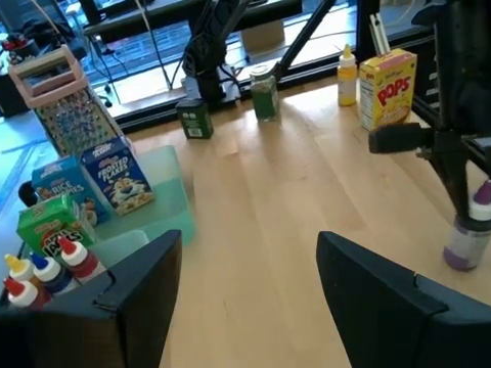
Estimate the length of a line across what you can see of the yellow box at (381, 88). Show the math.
Physical span ≈ 8.4 cm
Endpoints: (361, 88), (413, 90)
Span in the image = sqrt((413 - 361)^2 + (90 - 88)^2) = 52 px
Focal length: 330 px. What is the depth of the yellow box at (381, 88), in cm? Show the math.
Depth = focal length * physical span / span in the image = 330 * 8.4 / 52 = 53.3 cm
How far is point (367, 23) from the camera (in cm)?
69.8
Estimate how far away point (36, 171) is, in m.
0.520
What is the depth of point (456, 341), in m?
0.051
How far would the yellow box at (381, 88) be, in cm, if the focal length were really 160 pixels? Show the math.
Depth = focal length * physical span / span in the image = 160 * 8.4 / 52 = 25.8 cm
